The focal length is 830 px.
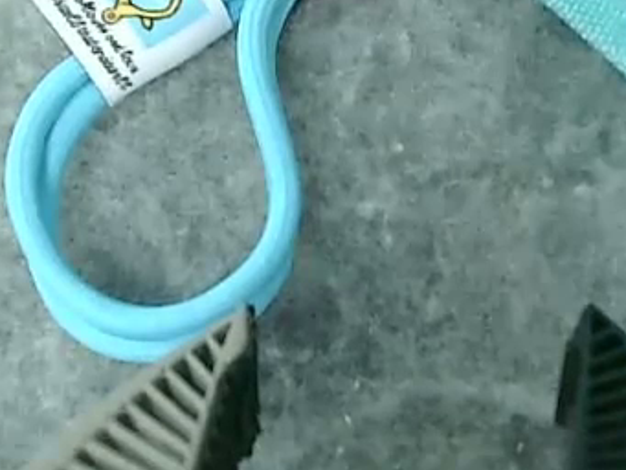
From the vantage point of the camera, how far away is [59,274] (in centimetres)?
15.1

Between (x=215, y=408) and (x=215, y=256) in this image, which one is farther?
(x=215, y=256)

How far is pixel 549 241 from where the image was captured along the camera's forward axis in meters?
0.15

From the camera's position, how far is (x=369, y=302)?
0.508ft

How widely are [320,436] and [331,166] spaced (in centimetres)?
5.1

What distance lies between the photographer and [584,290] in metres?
0.15

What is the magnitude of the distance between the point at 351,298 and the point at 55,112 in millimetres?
67

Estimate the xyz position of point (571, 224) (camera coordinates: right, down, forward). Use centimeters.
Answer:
(4.9, -0.2, 15.4)

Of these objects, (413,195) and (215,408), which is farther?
(413,195)

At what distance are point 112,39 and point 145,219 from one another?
0.04m

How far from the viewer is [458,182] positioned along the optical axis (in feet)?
0.52

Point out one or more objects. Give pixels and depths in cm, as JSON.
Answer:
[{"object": "white tag", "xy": [125, 4], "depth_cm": 16.7}]

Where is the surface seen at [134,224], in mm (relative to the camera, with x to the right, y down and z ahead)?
(-34, -2, 162)

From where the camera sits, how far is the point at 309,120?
0.536ft

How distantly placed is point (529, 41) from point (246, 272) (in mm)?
72

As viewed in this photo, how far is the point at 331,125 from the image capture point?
16.3 centimetres

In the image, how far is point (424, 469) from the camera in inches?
5.82
